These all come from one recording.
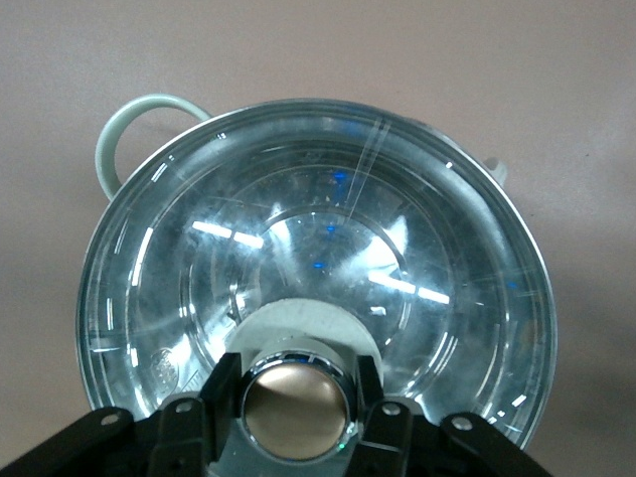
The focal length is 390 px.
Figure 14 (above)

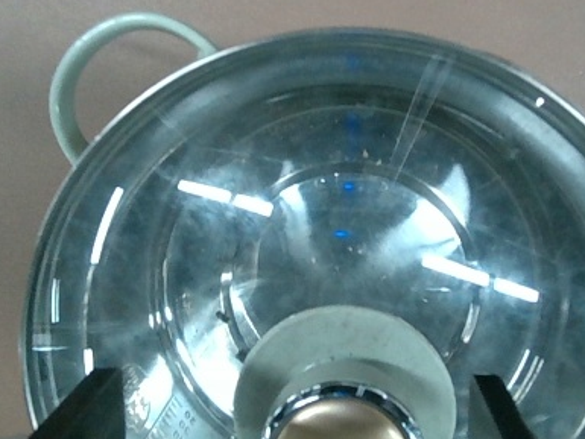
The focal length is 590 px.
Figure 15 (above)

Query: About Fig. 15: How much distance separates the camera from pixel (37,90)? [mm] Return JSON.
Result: {"result_mm": 349}
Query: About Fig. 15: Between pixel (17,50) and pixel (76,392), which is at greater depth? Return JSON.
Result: {"result": "pixel (17,50)"}
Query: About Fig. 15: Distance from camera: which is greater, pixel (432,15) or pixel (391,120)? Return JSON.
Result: {"result": "pixel (432,15)"}
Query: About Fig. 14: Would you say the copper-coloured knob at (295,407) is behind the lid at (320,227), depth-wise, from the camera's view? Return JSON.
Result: {"result": false}
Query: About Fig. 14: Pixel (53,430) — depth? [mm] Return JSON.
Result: {"result_mm": 361}
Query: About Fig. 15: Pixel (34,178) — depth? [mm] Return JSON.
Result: {"result_mm": 359}
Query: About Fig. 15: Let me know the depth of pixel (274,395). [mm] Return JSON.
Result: {"result_mm": 173}
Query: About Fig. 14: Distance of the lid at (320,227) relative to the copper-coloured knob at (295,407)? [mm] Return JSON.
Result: {"result_mm": 101}
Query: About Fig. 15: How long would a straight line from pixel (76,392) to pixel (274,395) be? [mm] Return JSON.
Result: {"result_mm": 56}
